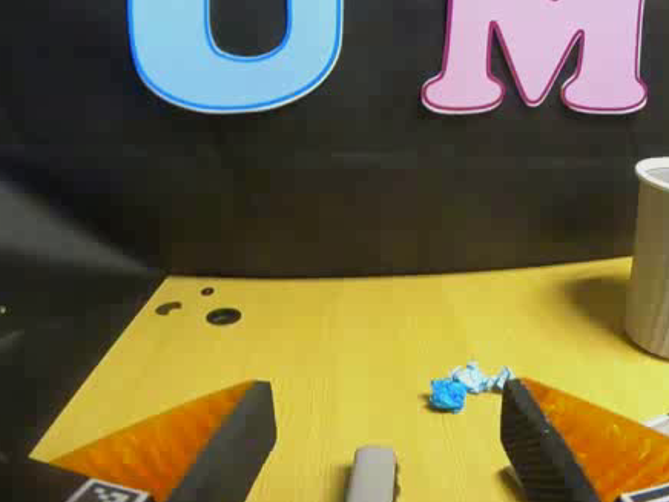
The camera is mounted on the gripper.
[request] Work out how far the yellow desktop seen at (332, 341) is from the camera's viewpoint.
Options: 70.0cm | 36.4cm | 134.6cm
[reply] 70.0cm
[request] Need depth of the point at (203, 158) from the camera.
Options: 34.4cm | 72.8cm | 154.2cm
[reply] 72.8cm
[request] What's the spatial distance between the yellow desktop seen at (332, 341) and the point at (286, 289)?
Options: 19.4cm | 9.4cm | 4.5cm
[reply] 19.4cm
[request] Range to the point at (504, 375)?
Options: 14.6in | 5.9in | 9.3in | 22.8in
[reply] 22.8in
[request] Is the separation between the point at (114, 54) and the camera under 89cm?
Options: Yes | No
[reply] Yes
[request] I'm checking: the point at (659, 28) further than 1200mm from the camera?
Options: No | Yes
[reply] No
